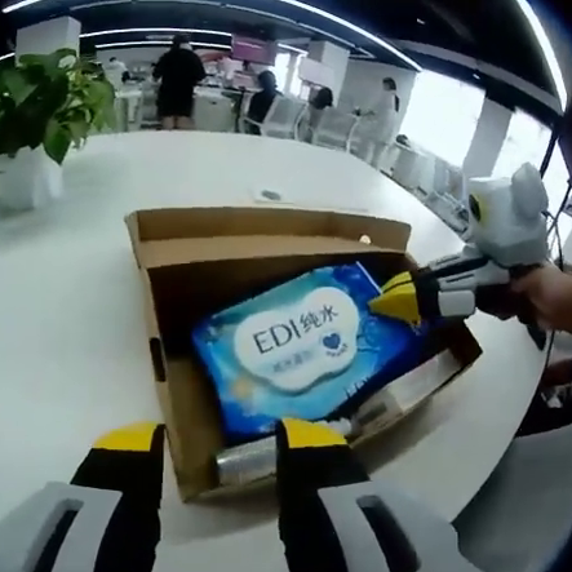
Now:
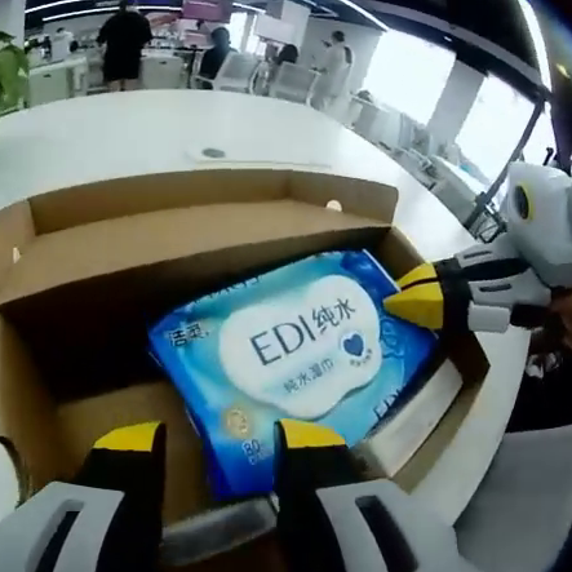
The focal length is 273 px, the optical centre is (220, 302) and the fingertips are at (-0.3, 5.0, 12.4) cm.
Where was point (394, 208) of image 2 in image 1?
[407, 240]
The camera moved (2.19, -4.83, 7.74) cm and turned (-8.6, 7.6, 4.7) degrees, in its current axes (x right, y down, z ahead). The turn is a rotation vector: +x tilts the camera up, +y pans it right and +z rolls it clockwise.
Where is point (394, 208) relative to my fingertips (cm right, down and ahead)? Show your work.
Match in image 1: (407, 240)
Lens distortion: too large to triangulate
Estimated depth ≈ 20.0 cm
Right of the camera ≈ 15.7 cm
Down from the camera ≈ -8.5 cm
Offset = (right, down, depth) − fingertips = (15.7, -8.5, 20.0) − (-0.3, 5.0, 12.4) = (16.0, -13.5, 7.6) cm
Would the fingertips close on that exact spot? no
